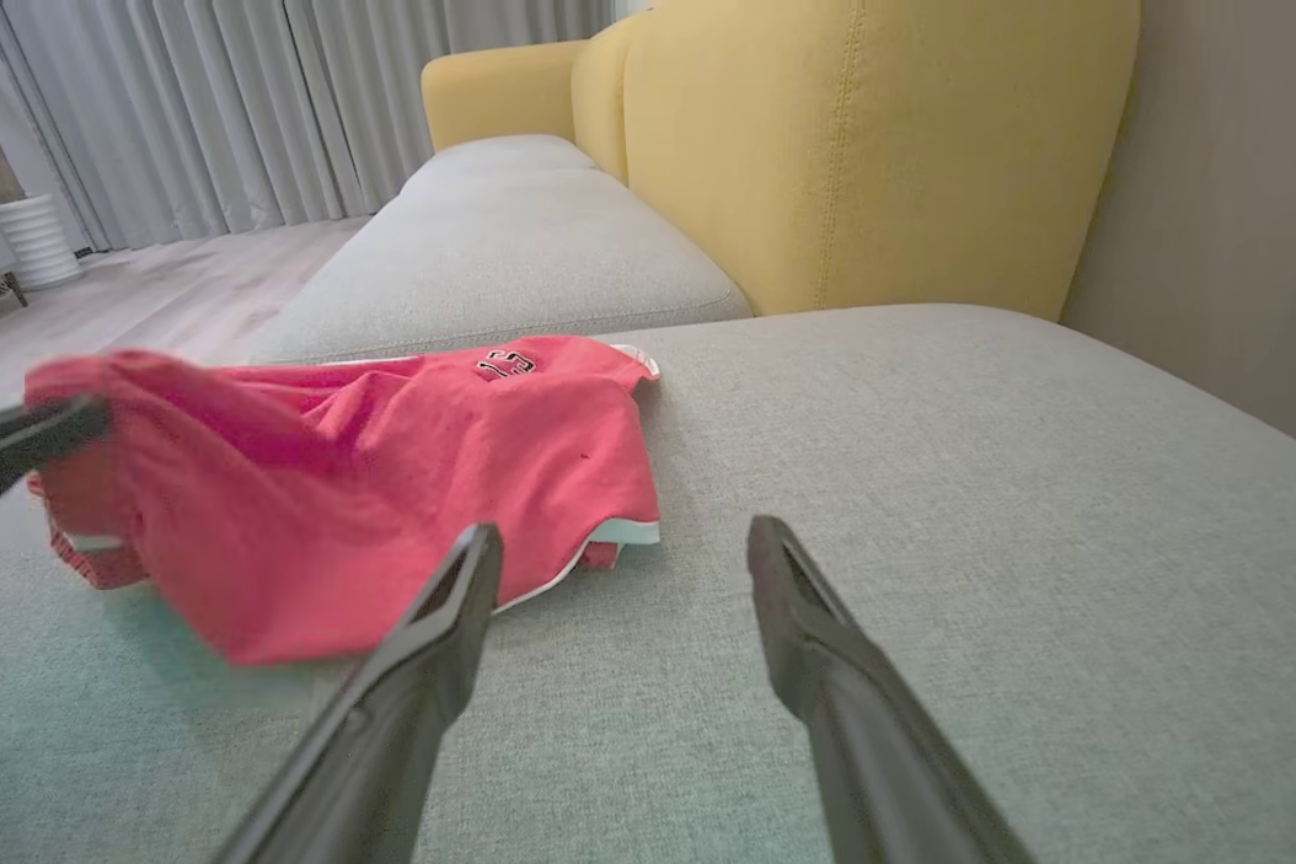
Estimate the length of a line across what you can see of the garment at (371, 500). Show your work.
True span ≈ 20.7 cm
Edge pixels: (48, 511), (656, 492)
Apparent span = √((656 − 48)² + (511 − 492)²) = 608 px
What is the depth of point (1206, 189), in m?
0.50
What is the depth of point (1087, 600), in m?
0.21
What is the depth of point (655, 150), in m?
1.15
